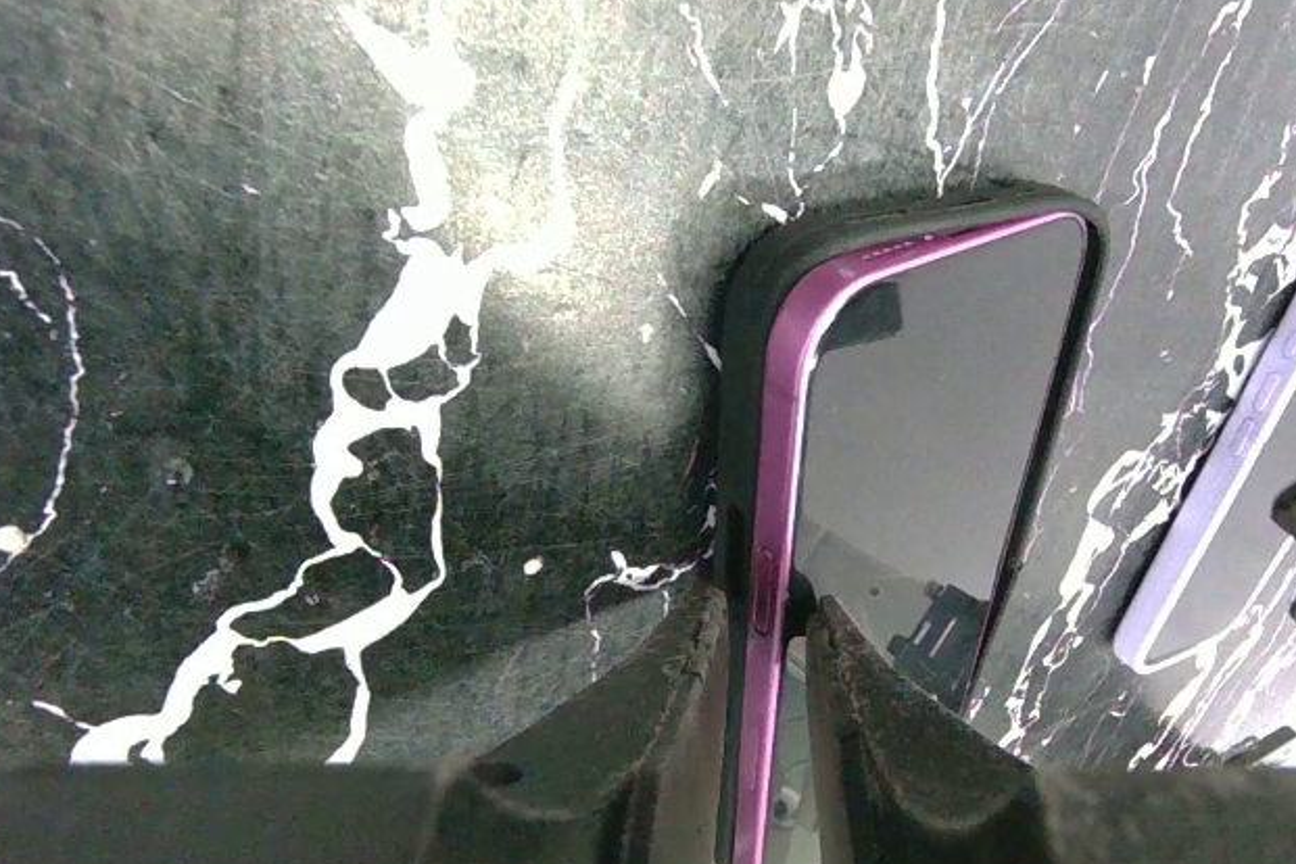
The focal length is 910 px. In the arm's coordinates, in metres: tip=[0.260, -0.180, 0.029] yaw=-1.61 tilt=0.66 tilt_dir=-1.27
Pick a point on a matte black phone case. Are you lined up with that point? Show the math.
Matte black phone case: pixel (827, 234)
Where the gripper would land if lowered vertically: (762, 606)
Offset right in the image ≈ 0.016 m
Offset up in the image ≈ 0.058 m
Image right, in the arm's axes = (cos(yaw), sin(yaw)) = (cos(-1.61), sin(-1.61)) = (-0.039, -0.999)
Image up, in the arm's axes = (-sin(yaw), cos(yaw)) = (0.999, -0.039)
Move = offset right · image right + offset up · image up = 0.016 · (-0.039, -0.999) + 0.058 · (0.999, -0.039) = (0.057, -0.018) m
Target = tip + move = (0.260, -0.180) + (0.057, -0.018) = (0.317, -0.198) m
Length of the move = √(0.057² + (-0.018)²) = 0.060 m
Lined up (within 0.02 m)? 0.060 ≥ 0.02, so no
